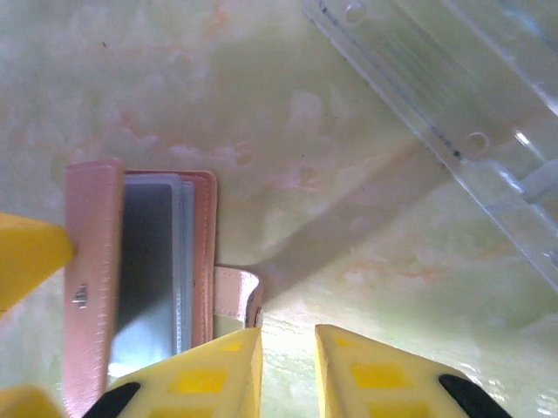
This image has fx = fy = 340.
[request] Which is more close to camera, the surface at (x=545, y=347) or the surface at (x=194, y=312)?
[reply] The surface at (x=545, y=347)
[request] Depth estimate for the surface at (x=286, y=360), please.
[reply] 13.9 centimetres
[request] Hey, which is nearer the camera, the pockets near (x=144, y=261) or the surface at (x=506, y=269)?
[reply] The surface at (x=506, y=269)
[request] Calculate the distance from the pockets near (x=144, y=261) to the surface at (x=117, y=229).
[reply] 2.4 centimetres
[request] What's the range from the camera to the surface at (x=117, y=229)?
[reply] 12.9 centimetres
